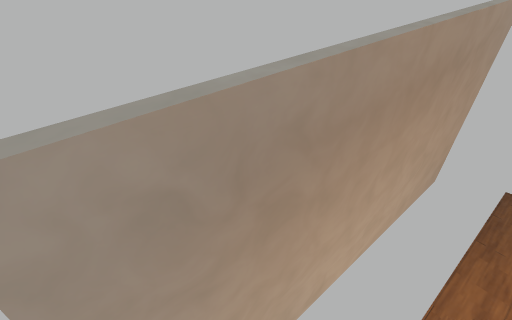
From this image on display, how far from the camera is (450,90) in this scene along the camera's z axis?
117.67 inches

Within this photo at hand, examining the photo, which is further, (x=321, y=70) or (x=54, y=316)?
(x=321, y=70)

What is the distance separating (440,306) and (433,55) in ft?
8.61

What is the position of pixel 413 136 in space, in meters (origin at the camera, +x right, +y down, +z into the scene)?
(1.506, -0.225, 2.854)

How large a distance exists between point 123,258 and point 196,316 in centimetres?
75.8

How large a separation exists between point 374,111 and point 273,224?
1.00 m

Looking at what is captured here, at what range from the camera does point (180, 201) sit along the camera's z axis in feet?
3.73

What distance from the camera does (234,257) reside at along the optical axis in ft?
5.28

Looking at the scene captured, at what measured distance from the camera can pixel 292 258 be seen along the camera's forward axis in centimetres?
219.0

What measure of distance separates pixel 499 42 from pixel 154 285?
436.0cm

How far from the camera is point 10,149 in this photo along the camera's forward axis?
2.340 feet

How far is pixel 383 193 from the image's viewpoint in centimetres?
307.2

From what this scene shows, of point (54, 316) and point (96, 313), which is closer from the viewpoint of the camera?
point (54, 316)

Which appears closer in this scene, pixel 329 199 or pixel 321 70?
pixel 321 70

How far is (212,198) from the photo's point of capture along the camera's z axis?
1256mm

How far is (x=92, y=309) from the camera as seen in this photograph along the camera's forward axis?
3.563ft

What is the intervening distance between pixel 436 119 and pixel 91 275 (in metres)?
3.35

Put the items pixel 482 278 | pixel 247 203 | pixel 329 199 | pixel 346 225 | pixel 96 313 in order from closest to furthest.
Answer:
1. pixel 96 313
2. pixel 247 203
3. pixel 329 199
4. pixel 346 225
5. pixel 482 278

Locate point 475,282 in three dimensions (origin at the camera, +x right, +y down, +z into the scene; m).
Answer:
(2.527, 1.410, 3.436)

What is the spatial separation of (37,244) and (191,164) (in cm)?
50.3

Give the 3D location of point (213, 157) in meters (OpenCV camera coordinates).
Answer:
(-0.163, -0.010, 1.147)

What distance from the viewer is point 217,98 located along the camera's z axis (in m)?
1.03

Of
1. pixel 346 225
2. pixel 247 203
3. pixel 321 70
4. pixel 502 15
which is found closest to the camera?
pixel 321 70
